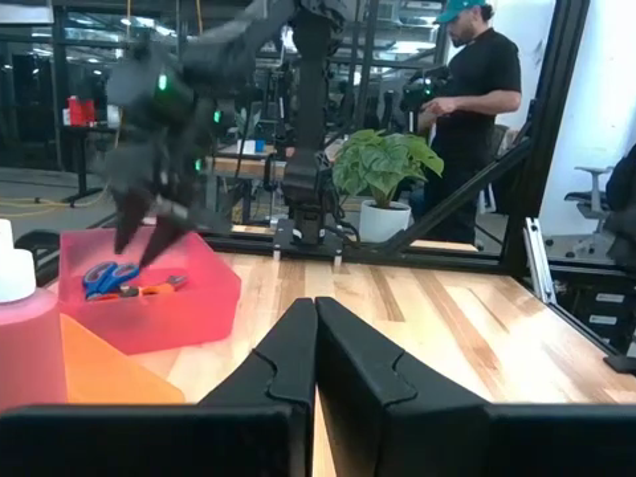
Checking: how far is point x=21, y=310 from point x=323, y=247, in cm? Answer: 56.7 cm
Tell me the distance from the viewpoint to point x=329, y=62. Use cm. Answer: 69.6 cm
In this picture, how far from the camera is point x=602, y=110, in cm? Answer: 340.2 cm
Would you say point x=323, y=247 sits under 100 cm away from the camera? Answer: yes
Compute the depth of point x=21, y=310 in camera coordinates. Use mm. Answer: 222 mm
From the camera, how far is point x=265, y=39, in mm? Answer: 537 mm
